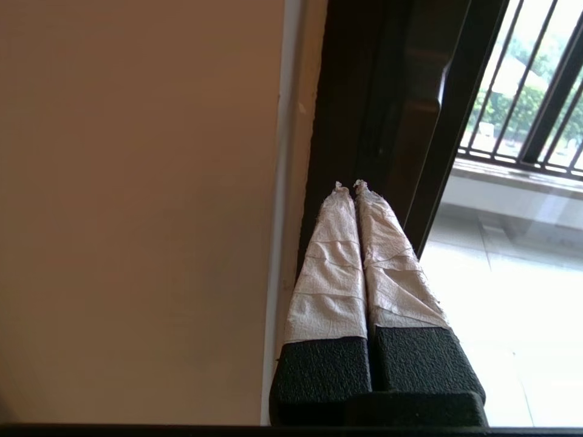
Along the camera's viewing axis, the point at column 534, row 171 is 1.865 m out.
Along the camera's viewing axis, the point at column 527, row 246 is 1.794 m out.
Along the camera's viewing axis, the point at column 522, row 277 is 1.629 m out.
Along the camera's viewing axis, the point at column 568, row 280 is 1.642 m out.
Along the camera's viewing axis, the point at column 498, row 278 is 1.616 m out.
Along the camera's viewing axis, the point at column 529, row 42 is 1.540 m out.
